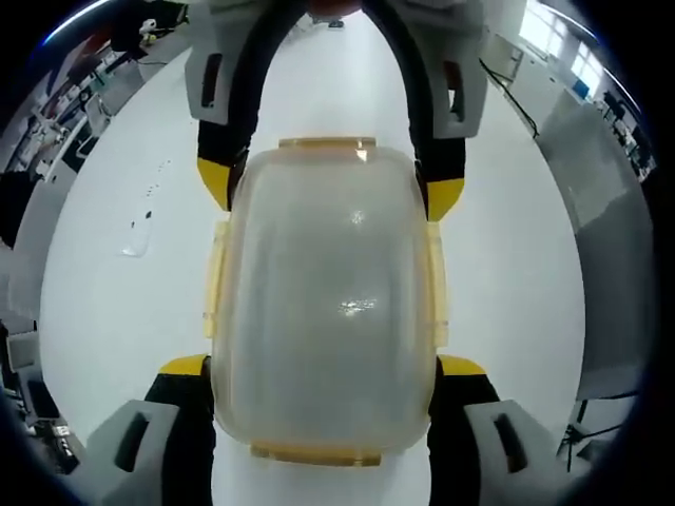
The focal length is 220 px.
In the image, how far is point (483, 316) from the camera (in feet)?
0.504

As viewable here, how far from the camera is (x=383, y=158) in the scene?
0.149 meters

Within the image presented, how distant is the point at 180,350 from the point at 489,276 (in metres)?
0.293

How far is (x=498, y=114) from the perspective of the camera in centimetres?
24.9

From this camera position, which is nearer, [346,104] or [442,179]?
[442,179]

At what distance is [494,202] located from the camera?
189mm

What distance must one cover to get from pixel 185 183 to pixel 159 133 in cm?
20.8

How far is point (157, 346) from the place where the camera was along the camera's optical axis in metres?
0.161

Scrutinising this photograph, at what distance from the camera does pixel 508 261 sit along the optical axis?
0.168m

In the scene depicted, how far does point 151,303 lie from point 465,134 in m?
0.289

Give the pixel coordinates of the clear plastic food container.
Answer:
[327, 306]

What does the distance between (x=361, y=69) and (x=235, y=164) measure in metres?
0.348

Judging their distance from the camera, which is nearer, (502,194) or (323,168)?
(323,168)

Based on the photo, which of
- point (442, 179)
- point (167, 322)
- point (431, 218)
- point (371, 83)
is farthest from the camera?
point (371, 83)

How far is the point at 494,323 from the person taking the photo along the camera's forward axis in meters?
0.151

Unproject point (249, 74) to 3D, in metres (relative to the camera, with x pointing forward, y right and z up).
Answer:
(0.067, -0.035, 0.076)

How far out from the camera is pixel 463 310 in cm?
15.8

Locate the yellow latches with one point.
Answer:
(217, 285)

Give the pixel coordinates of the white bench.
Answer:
(105, 285)

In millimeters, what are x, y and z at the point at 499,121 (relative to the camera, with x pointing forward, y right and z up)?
(241, 279, 220)
